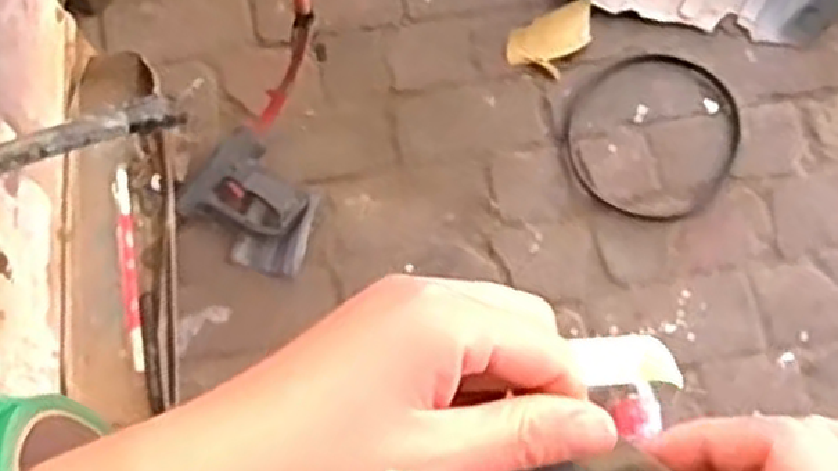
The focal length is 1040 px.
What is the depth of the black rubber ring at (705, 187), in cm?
156.7
